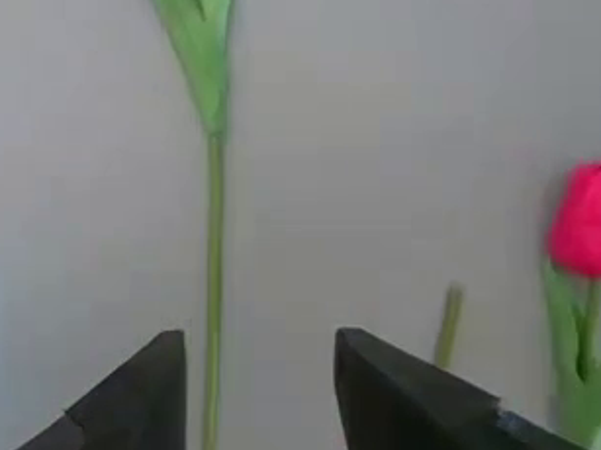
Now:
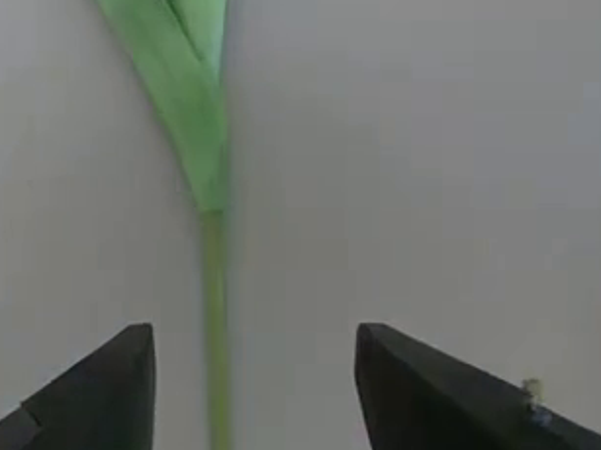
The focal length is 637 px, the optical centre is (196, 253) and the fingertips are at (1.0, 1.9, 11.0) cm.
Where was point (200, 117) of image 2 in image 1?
[209, 61]
